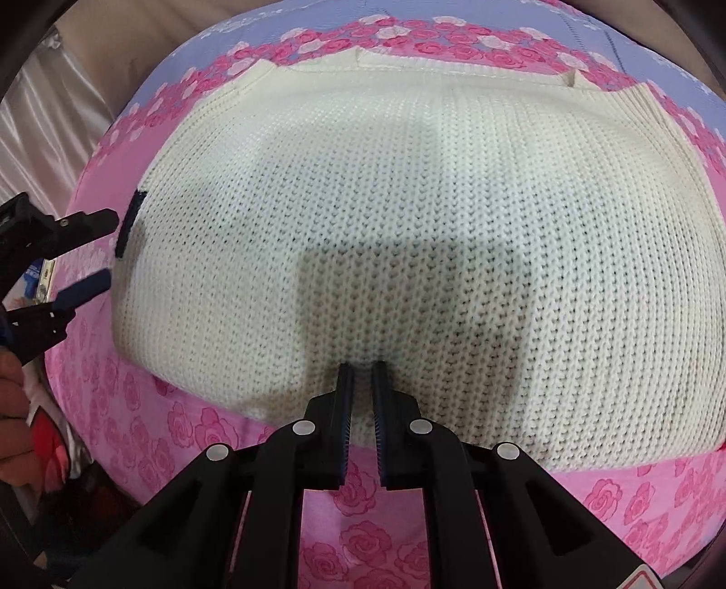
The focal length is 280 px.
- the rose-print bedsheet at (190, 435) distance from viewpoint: 15.2 centimetres
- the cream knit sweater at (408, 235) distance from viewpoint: 12.7 centimetres
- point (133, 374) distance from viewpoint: 17.4 centimetres
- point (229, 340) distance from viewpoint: 13.9 centimetres
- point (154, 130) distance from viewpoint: 25.4 centimetres
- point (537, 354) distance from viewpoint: 10.5 centimetres
